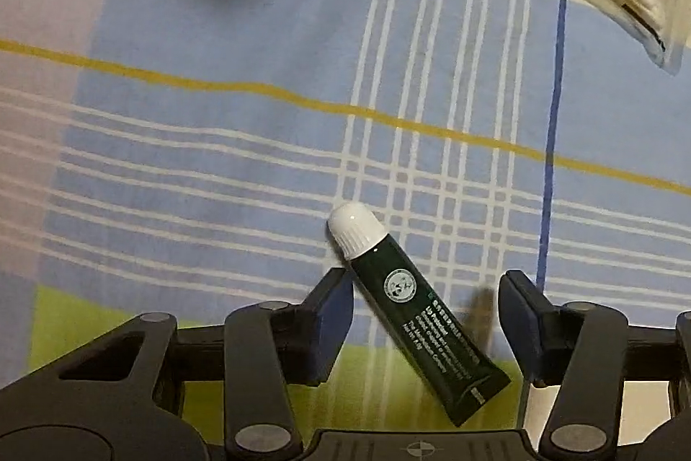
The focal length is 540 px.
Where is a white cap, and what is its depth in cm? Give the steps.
Pixel: (359, 231)
Edge pixels: (337, 206), (369, 249)
Apparent span = sqrt((369 - 337)**2 + (249 - 206)**2) = 54 px
True span ~ 1.6 cm
Distance from the camera = focal length * true span / apparent span = 540 * 1.6 / 54 = 16.0 cm
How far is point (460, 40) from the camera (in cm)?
18.4
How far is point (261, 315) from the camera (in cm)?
9.5
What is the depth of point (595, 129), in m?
0.194
